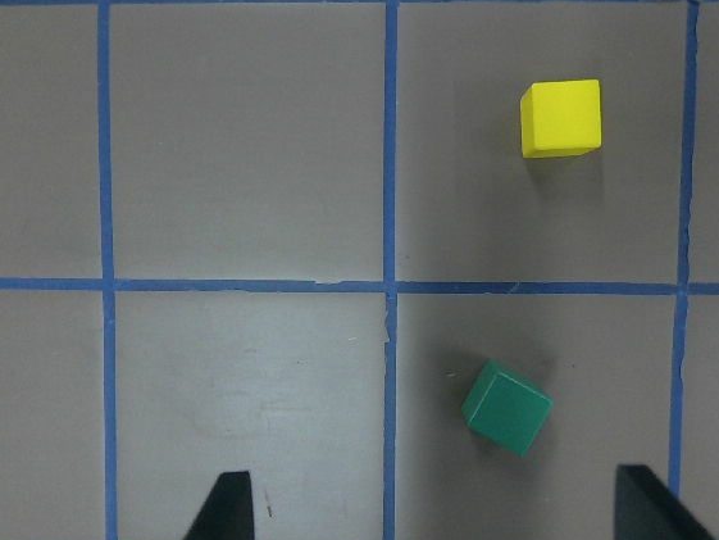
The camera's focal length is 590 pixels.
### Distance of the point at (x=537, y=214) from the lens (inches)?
19.0

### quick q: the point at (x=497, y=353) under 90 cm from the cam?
yep

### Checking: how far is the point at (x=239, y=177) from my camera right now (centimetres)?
50.1

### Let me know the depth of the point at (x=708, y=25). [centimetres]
46.4

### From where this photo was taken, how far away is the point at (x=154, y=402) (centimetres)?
51.8

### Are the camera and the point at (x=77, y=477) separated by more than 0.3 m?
yep

